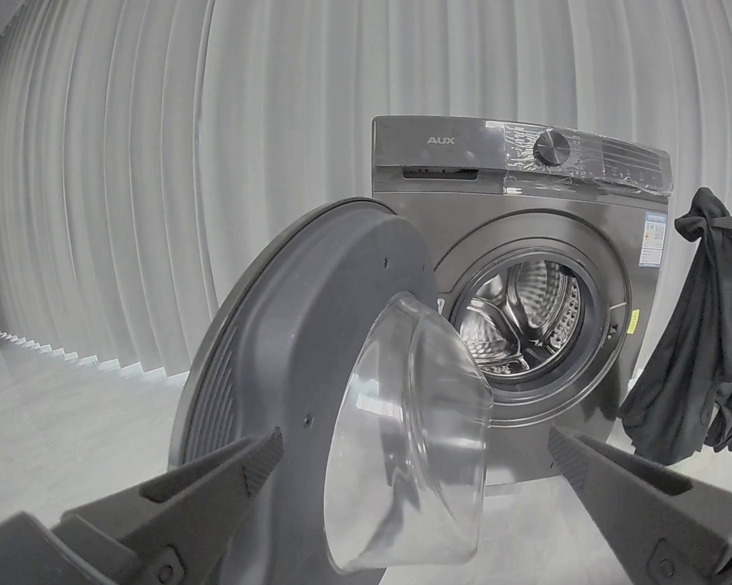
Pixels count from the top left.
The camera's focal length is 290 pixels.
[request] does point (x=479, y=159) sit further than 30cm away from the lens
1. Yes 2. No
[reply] 1
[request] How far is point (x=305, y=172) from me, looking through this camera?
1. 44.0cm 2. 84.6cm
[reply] 2
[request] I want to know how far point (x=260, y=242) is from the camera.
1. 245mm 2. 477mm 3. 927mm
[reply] 3
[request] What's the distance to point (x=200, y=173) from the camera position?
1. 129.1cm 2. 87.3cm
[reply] 2
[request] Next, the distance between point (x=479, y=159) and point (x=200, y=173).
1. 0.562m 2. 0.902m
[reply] 2
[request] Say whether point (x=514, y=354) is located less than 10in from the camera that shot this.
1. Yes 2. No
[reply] 2
